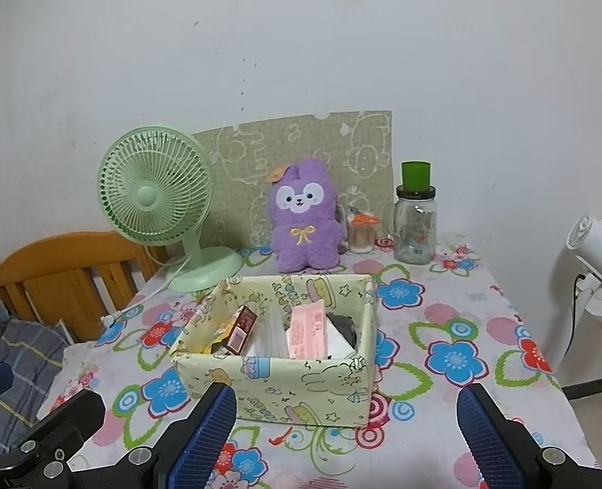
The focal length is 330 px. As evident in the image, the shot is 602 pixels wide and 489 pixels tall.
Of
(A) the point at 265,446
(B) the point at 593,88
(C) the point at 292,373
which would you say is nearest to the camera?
(C) the point at 292,373

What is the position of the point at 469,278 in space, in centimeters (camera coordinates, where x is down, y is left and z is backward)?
(5.3, -29.0, -52.0)

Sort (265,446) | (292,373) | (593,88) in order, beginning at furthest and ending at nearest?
1. (593,88)
2. (265,446)
3. (292,373)

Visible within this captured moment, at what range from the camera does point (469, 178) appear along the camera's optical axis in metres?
0.648

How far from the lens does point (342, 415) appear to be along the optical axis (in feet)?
0.928

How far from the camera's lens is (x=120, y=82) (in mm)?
647

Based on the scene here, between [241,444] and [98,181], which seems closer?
[241,444]

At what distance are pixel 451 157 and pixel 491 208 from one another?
153mm

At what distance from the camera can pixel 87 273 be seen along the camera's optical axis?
848 millimetres

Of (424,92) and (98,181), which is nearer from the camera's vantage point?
(98,181)

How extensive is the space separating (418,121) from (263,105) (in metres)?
0.317

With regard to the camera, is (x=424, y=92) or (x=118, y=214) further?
(x=424, y=92)

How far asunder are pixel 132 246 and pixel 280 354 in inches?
23.79

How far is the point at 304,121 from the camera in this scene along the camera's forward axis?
0.654m

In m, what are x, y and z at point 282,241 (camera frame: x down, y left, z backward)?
(-0.006, 0.035, -0.621)

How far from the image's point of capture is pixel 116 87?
65.3 centimetres

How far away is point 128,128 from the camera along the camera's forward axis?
0.692m

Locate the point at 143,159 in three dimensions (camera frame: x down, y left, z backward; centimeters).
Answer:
(-14.6, 25.9, -49.3)

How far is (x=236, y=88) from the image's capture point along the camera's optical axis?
64.1 cm

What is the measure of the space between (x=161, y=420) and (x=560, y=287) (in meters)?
0.961

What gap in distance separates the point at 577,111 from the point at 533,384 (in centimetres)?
65.9

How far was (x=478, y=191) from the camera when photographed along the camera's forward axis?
0.655 metres

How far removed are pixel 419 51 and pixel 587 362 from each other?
3.802 ft
